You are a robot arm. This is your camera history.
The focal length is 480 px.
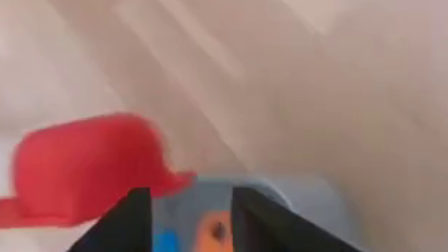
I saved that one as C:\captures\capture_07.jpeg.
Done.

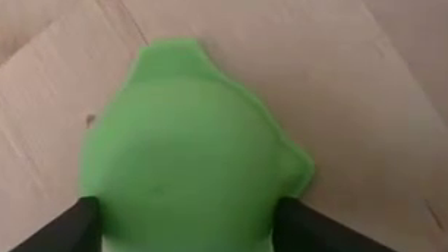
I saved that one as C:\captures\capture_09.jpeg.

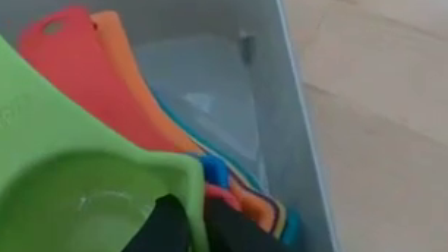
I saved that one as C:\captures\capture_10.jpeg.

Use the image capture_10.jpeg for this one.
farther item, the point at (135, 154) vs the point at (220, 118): the point at (220, 118)
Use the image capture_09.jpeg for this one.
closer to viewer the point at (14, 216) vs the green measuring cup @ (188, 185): the green measuring cup @ (188, 185)
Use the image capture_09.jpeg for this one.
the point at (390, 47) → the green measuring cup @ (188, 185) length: 0.056 metres
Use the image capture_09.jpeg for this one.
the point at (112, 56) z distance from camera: 0.125 metres
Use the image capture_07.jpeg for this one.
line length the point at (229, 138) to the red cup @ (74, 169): 0.167 metres
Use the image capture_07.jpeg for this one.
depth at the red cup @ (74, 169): 0.171 metres
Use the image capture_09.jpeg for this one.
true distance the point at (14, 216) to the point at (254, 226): 0.075 metres
